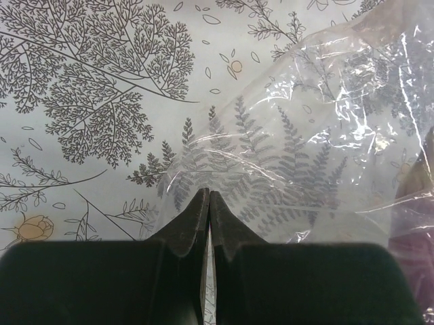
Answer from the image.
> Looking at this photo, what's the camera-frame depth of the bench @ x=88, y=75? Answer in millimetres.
154 mm.
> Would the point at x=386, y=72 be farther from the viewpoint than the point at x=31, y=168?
Yes.
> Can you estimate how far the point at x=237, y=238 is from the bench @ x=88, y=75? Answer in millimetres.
131 mm.
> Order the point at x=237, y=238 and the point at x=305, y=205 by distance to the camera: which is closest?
The point at x=237, y=238.
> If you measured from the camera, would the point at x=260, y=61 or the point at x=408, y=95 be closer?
The point at x=260, y=61.
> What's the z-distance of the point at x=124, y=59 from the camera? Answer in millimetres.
156 mm.
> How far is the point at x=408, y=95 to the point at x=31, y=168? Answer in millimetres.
268 mm.
